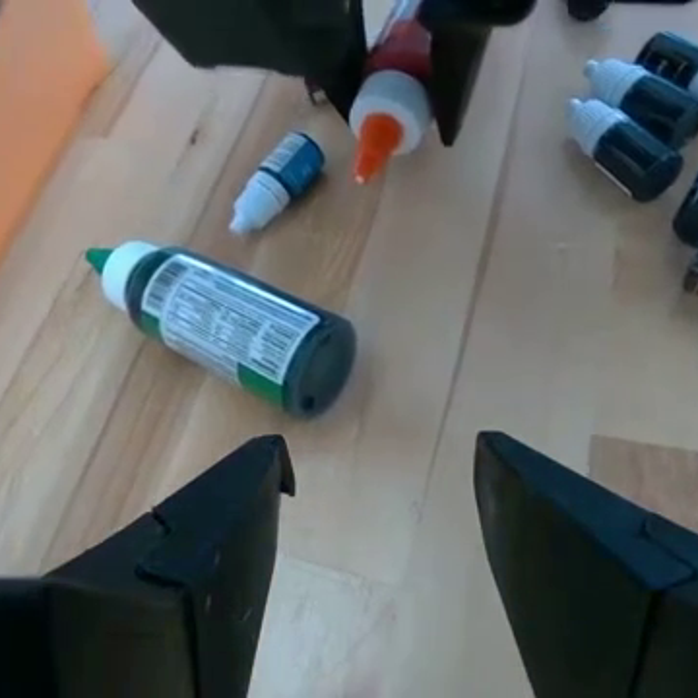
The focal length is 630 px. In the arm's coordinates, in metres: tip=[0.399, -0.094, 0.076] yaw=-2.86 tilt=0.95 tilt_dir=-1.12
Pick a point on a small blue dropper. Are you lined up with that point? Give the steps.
Small blue dropper: at (280, 179)
Where the gripper would land if it went straight down: (425, 577)
Error right in the picture ≈ -0.042 m
Error up in the picture ≈ 0.150 m
Picture right, in the arm's axes = (cos(yaw), sin(yaw)) = (cos(-2.86), sin(-2.86)) = (-0.961, -0.278)
Picture up, in the arm's axes = (-sin(yaw), cos(yaw)) = (0.278, -0.961)
Move = error right × picture right + error up × picture up = -0.042 × (-0.961, -0.278) + 0.150 × (0.278, -0.961) = (0.082, -0.132) m
Goal = tip + move = (0.399, -0.094) + (0.082, -0.132) = (0.481, -0.226) m
Length of the move = √(0.082² + (-0.132)²) = 0.155 m
Lined up (within 0.02 m)? 0.155 ≥ 0.02, so no
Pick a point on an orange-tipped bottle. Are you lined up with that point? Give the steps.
Orange-tipped bottle: at (382, 117)
Where the gripper would land if it went straight down: (425, 577)
Error right in the picture ≈ 0.002 m
Error up in the picture ≈ 0.143 m
Picture right, in the arm's axes = (cos(yaw), sin(yaw)) = (cos(-2.86), sin(-2.86)) = (-0.961, -0.278)
Picture up, in the arm's axes = (-sin(yaw), cos(yaw)) = (0.278, -0.961)
Move = error right × picture right + error up × picture up = 0.002 × (-0.961, -0.278) + 0.143 × (0.278, -0.961) = (0.038, -0.138) m
Goal = tip + move = (0.399, -0.094) + (0.038, -0.138) = (0.437, -0.232) m
Length of the move = √(0.038² + (-0.138)²) = 0.143 m
Lined up (within 0.02 m)? 0.143 ≥ 0.02, so no
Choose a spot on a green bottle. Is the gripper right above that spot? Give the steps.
Green bottle: at (227, 324)
Where the gripper would land if it went straight down: (425, 577)
Error right in the picture ≈ -0.051 m
Error up in the picture ≈ 0.071 m
Picture right, in the arm's axes = (cos(yaw), sin(yaw)) = (cos(-2.86), sin(-2.86)) = (-0.961, -0.278)
Picture up, in the arm's axes = (-sin(yaw), cos(yaw)) = (0.278, -0.961)
Move = error right × picture right + error up × picture up = -0.051 × (-0.961, -0.278) + 0.071 × (0.278, -0.961) = (0.069, -0.054) m
Goal = tip + move = (0.399, -0.094) + (0.069, -0.054) = (0.468, -0.148) m
Length of the move = √(0.069² + (-0.054)²) = 0.088 m
Lined up (within 0.02 m)? 0.088 ≥ 0.02, so no
